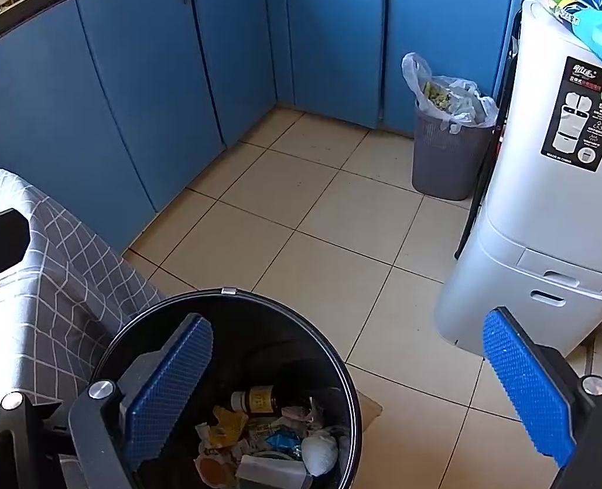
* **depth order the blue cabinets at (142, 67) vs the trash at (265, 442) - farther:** The blue cabinets.
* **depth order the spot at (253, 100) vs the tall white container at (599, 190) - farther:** The spot at (253, 100).
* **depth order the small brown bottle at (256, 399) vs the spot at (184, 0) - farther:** The spot at (184, 0).
